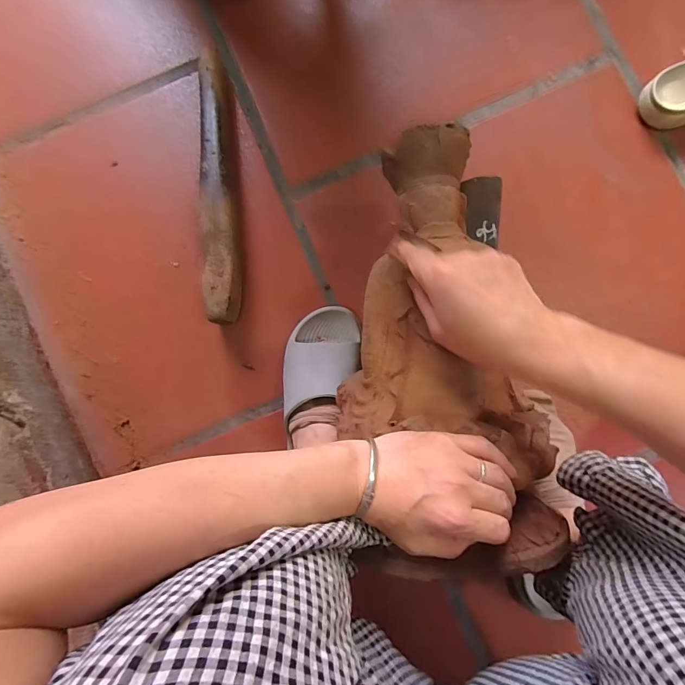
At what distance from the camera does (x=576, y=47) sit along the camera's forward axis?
0.569m

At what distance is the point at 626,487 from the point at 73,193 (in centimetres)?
76.4

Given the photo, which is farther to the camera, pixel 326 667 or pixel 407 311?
pixel 407 311

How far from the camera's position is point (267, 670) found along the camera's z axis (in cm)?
14.8

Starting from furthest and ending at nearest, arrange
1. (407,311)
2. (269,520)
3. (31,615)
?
(407,311) → (269,520) → (31,615)

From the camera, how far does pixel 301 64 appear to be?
604mm

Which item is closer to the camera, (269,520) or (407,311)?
(269,520)

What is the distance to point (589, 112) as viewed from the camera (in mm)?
543

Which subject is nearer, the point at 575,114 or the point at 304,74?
the point at 575,114

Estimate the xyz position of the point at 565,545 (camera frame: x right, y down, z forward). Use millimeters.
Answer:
(187, 171, 339)

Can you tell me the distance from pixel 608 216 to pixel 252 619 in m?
0.616

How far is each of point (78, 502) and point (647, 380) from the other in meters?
0.308

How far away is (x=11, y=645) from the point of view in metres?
0.148

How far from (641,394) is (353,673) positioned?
0.206 metres

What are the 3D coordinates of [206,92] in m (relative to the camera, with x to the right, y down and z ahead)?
(-0.198, -0.363, 0.564)

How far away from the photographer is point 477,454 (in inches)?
11.82

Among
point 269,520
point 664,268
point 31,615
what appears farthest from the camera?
point 664,268

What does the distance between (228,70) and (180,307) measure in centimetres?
37.6

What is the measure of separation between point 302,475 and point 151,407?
383 millimetres

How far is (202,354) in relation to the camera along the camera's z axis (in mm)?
558

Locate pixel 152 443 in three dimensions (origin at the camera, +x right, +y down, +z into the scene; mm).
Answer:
(-271, 143, 561)

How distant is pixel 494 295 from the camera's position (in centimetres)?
27.1

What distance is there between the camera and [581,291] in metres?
0.528
